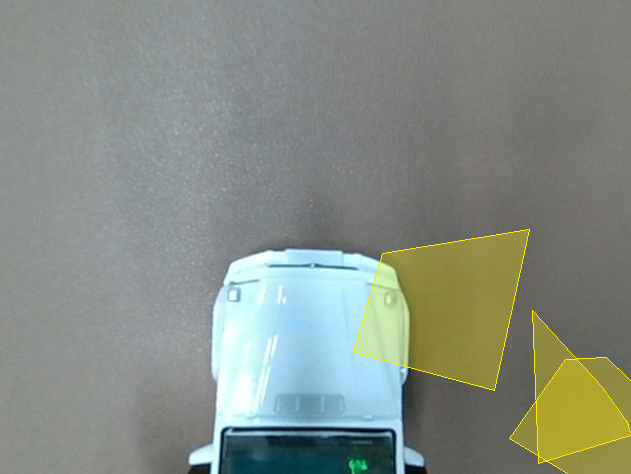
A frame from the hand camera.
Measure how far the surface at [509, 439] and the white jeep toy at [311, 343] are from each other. 7.9 centimetres
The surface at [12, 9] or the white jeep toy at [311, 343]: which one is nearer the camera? the white jeep toy at [311, 343]
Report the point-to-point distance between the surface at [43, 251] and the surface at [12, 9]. 7.0 centimetres
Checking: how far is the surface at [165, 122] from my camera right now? 17.2 centimetres
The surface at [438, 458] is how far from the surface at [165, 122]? 13.0 centimetres
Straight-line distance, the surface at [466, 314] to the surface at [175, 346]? 8.8 centimetres
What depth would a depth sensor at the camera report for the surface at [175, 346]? 17.2 centimetres
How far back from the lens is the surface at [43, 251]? 17.2 centimetres
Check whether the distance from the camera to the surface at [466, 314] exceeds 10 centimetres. yes
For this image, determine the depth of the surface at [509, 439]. 17.1 centimetres
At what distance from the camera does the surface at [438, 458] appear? 17.1 centimetres
